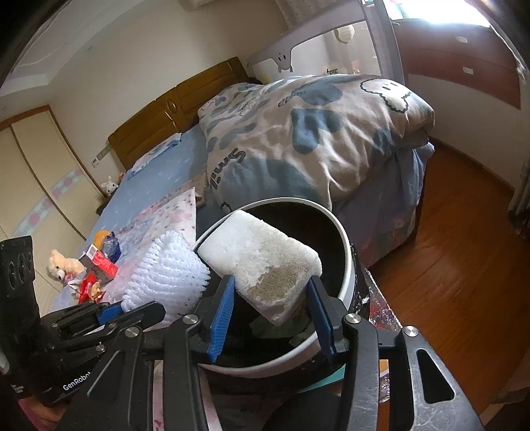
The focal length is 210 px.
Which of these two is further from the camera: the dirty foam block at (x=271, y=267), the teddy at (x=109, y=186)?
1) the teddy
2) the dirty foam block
1
